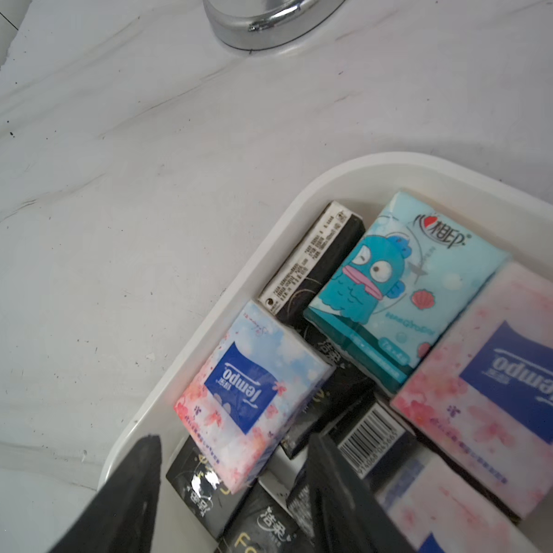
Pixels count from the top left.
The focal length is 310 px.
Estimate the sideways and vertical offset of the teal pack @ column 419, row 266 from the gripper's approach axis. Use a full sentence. The sideways and vertical offset from the gripper's axis to the teal pack @ column 419, row 266 is 0.081 m to the right and 0.030 m up.
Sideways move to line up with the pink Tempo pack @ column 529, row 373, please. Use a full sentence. Lining my fingers up with the pink Tempo pack @ column 529, row 373 takes a sideways move of 0.111 m to the right.
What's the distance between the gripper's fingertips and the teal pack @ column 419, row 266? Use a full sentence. The teal pack @ column 419, row 266 lies roughly 0.108 m from the fingertips.
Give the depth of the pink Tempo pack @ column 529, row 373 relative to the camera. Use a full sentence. From the lens, the pink Tempo pack @ column 529, row 373 is about 0.118 m away.
